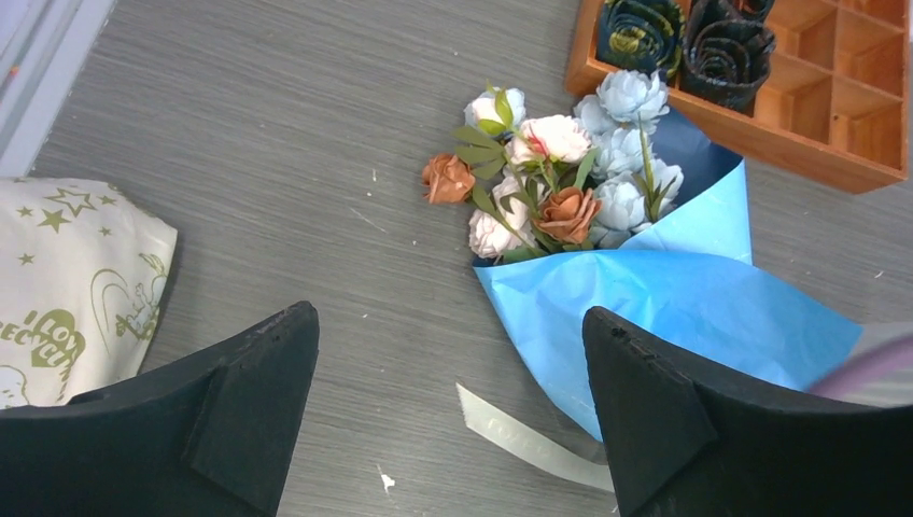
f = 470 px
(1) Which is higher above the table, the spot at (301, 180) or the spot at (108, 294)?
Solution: The spot at (108, 294)
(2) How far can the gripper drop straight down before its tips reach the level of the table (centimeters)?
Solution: 23.6 cm
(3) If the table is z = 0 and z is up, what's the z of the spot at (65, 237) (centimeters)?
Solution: 7.6 cm
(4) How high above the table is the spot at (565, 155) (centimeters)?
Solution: 5.4 cm
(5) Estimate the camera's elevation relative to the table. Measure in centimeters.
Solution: 38.4 cm
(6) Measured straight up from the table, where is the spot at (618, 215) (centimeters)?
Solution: 6.4 cm
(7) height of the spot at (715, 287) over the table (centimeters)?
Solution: 8.6 cm
